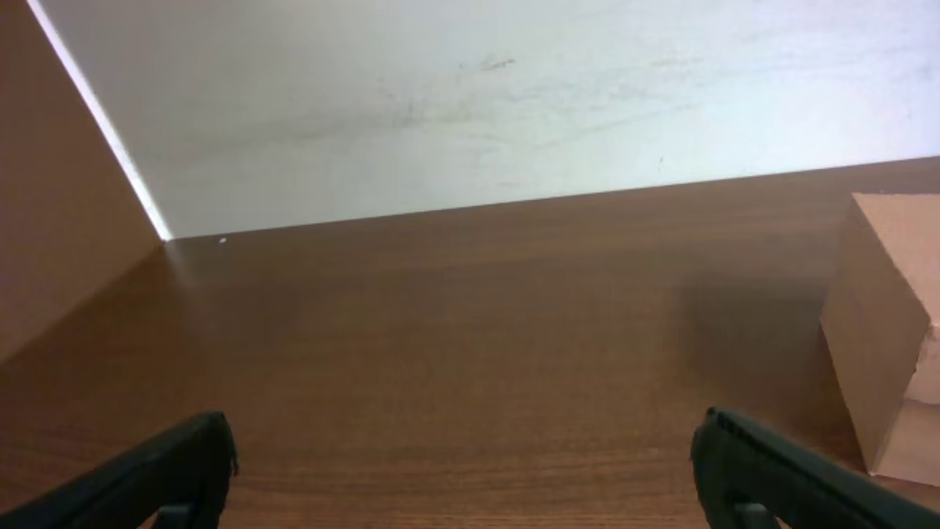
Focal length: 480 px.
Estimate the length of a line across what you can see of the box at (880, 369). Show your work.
Physical size ≈ 15.7 cm
Opposite edges: (880, 196), (880, 473)
Size in pixels = 473 - 196 = 277 px
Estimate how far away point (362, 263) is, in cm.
54.2
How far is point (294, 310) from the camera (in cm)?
47.5
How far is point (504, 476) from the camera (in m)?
0.277
